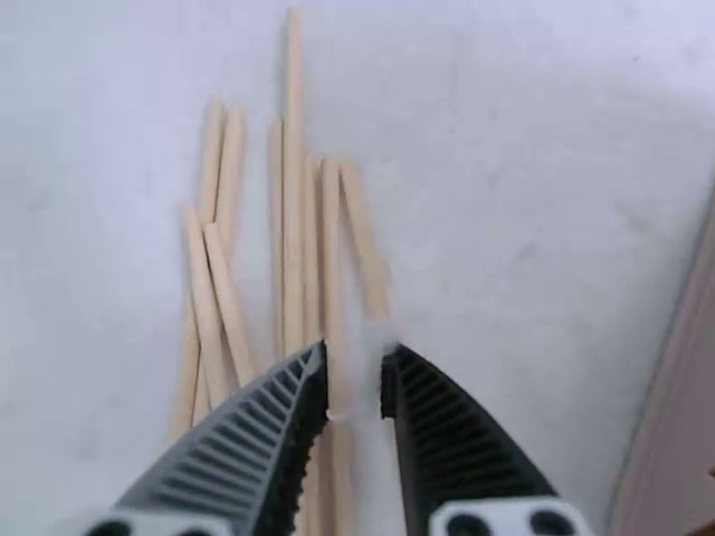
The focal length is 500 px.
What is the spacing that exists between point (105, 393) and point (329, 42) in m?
0.133

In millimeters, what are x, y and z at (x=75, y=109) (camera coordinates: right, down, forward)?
(-94, -53, 168)

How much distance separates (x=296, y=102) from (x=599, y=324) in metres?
0.116

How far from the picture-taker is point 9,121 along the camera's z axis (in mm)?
170

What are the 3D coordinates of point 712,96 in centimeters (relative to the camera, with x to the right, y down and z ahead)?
(10.6, -5.2, 15.1)

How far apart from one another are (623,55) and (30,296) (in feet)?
0.665

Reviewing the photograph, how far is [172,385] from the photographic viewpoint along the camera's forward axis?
6.33 inches

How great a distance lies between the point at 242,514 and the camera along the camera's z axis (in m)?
0.079

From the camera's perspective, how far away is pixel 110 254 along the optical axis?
0.540ft

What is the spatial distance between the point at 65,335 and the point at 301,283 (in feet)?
0.259

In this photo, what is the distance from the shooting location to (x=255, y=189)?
0.531 ft

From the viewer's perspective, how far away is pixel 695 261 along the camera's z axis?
0.149 m

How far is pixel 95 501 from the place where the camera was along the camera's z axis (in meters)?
0.161

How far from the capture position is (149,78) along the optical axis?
0.167 m

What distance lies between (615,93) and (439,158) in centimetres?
5.6

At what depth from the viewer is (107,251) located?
165mm

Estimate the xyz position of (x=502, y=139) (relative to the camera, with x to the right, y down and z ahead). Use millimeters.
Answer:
(44, -40, 156)

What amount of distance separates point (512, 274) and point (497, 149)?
3.9cm
